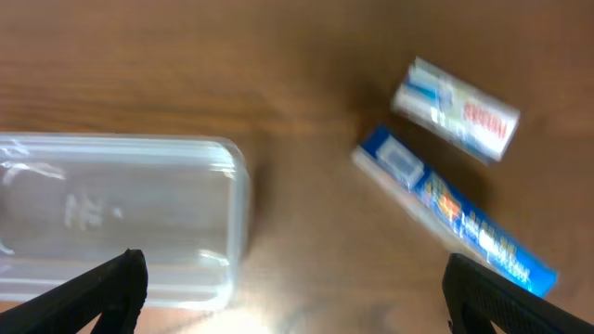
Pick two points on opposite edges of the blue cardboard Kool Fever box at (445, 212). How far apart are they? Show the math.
True size ≈ 16.9 cm
Opposite edges: (363, 142), (543, 295)
Size in pixels = sqrt((543 - 363)^2 + (295 - 142)^2) = 236 px
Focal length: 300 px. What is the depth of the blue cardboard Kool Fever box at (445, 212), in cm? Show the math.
Distance from the camera = focal length * true size / size in pixels = 300 * 16.9 / 236 = 21.5 cm
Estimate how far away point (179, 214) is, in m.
0.333
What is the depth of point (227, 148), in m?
0.340
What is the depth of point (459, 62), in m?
0.343
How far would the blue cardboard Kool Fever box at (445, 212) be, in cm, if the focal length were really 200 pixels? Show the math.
Distance from the camera = focal length * true size / size in pixels = 200 * 16.9 / 236 = 14.3 cm
